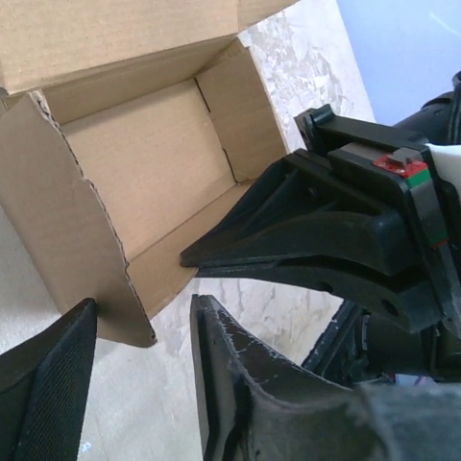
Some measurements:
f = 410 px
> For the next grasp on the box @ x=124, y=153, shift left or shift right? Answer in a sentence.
From the hand's current position, the box @ x=124, y=153 is to the left.
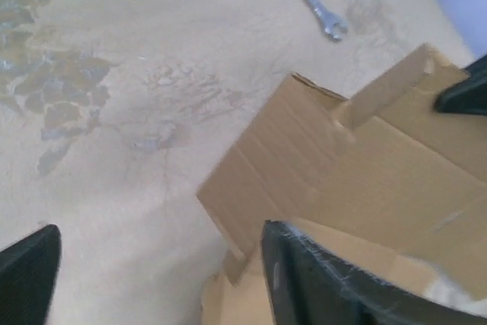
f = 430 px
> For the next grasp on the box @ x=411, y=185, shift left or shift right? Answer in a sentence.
From the hand's current position, the box @ x=411, y=185 is to the right.
